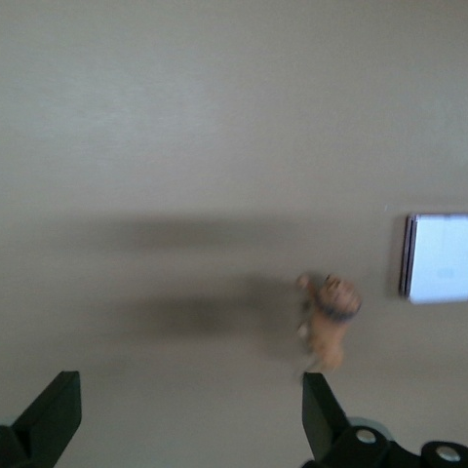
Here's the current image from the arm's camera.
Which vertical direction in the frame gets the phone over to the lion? Down
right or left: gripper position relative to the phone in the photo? Left
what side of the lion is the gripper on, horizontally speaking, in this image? Left
